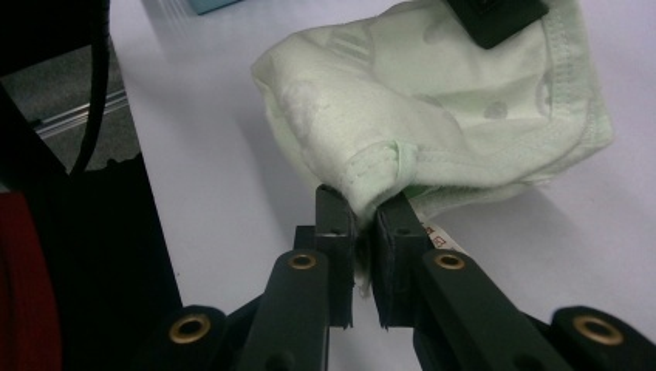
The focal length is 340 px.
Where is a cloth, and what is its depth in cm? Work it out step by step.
Pixel: (443, 119)
Edges: (282, 147), (589, 64)
Size in the image = √((589 − 282)² + (147 − 64)²) = 318 px
Physical size ≈ 10.4 cm
Distance from the camera = focal length × physical size ÷ size in the image = 340 × 10.4 ÷ 318 = 11.1 cm
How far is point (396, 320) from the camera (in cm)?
7.8
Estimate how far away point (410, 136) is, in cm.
9.7
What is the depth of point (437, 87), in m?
0.125
